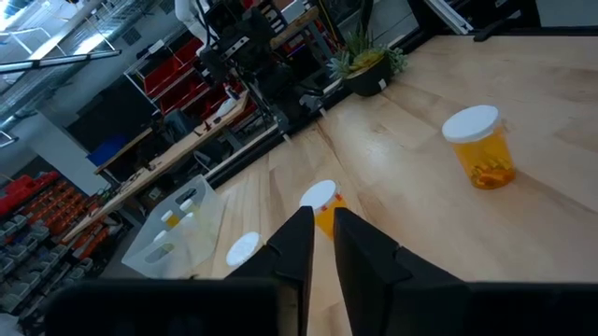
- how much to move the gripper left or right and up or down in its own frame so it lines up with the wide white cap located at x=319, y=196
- 0.7 centimetres right, 7.5 centimetres down.
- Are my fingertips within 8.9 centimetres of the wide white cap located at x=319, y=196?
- No.
